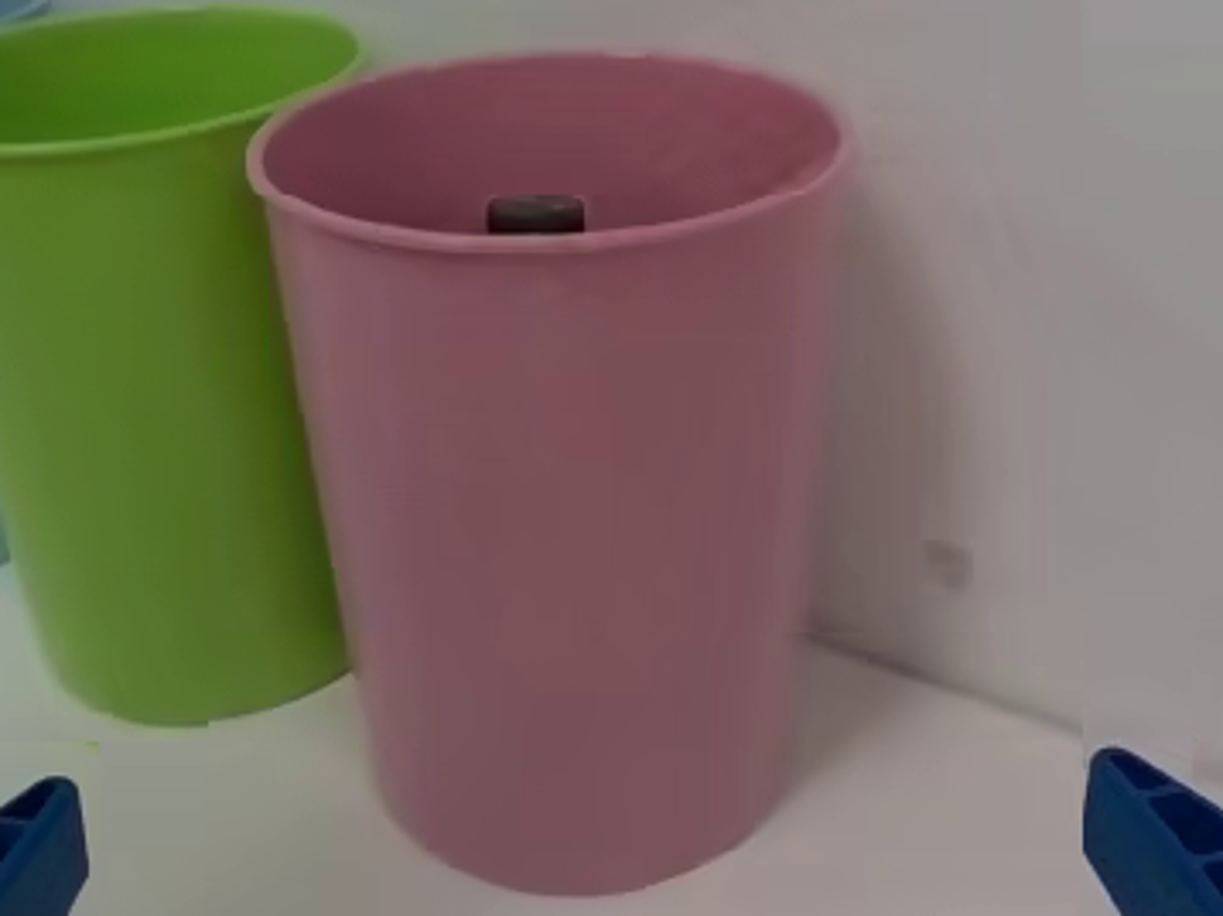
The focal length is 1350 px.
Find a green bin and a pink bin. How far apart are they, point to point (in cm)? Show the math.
Green bin: pixel (93, 258), depth ~ 39.7 cm
Pink bin: pixel (572, 555), depth ~ 35.3 cm
Gap in the image plane ~ 16.4 cm
Depth gap = 39.7 - 35.3 = 4.4 cm
Total distance = sqrt(gap in the image plane**2 + depth gap**2) = sqrt(16.4**2 + 4.4**2) = 17.0 cm
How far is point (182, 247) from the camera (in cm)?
40.2
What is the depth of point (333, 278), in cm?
32.9
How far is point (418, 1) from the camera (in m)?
0.494
